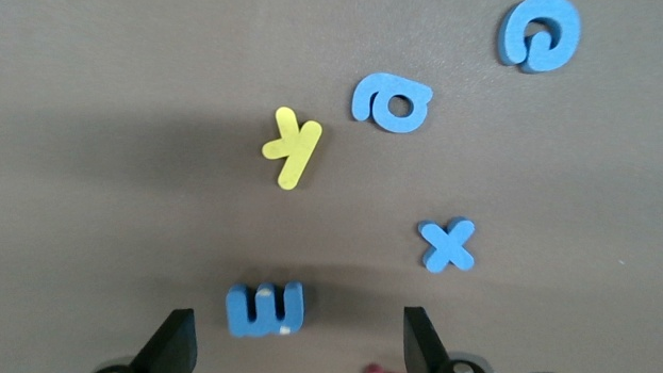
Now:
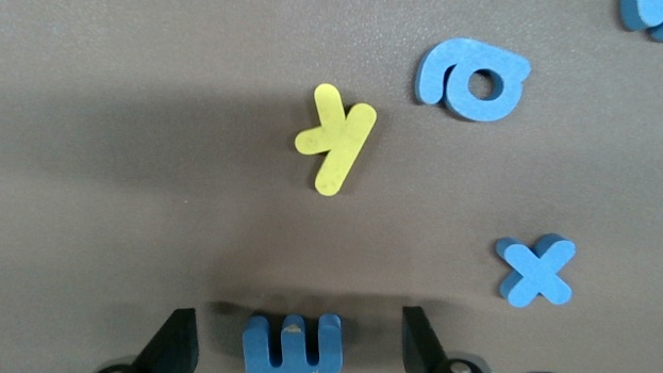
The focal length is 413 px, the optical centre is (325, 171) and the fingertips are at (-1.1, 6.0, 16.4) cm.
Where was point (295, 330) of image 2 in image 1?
[266, 294]
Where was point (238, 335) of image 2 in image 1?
[223, 299]
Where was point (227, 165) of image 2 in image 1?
[213, 168]
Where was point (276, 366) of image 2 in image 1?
[252, 322]
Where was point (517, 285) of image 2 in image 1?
[433, 255]
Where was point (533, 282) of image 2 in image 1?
[445, 253]
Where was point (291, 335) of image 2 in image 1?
[263, 298]
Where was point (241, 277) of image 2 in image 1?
[224, 254]
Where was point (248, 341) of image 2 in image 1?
[230, 304]
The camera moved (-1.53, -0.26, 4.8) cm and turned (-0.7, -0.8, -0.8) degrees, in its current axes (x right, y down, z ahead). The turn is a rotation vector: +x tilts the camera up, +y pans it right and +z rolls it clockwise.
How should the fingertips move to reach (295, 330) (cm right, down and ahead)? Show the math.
Match in image 1: (266, 294)
Lens distortion: small
With the camera's turn undone = (266, 294) rotated by (0.7, 0.8, 0.8) degrees = (270, 288)
Parallax in y = 288 - 330 = -42 px
Pixels from centre = 288 - 171 = 117 px
Depth = (focal length * move down - pixels from centre * move ahead) / parallax = (413 * (-0.26) - 117 * 4.8) / (-42) = (-107.38 - 561.6) / (-42) = -668.98 / (-42) = 15.9 cm
Right of the camera = (x - centre x) * depth / focal length = (295 - 325) * 15.9 / 413 = -1.2 cm
Down from the camera = (y - centre y) * depth / focal length = (330 - 171) * 15.9 / 413 = 6.1 cm
Offset = (right, down, depth) - fingertips = (-1.2, 6.1, 15.9) - (-1.1, 6.0, 16.4) = (-0.1, 0.1, -0.5) cm
Between the fingers? yes
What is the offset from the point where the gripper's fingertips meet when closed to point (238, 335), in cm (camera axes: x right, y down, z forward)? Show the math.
Match in image 1: (223, 299)
Lens distortion: small
With the camera's turn undone = (223, 299) rotated by (0.7, 0.8, 0.8) degrees = (228, 292)
Parallax in y = 292 - 335 = -43 px
Pixels from centre = 292 - 171 = 121 px
Depth = (focal length * move down - pixels from centre * move ahead) / parallax = (413 * (-0.26) - 121 * 4.8) / (-43) = (-107.38 - 580.8) / (-43) = -688.18 / (-43) = 16.0 cm
Right of the camera = (x - centre x) * depth / focal length = (238 - 325) * 16.0 / 413 = -3.4 cm
Down from the camera = (y - centre y) * depth / focal length = (335 - 171) * 16.0 / 413 = 6.4 cm
Offset = (right, down, depth) - fingertips = (-3.4, 6.4, 16.0) - (-1.1, 6.0, 16.4) = (-2.3, 0.4, -0.4) cm
Between the fingers? maybe
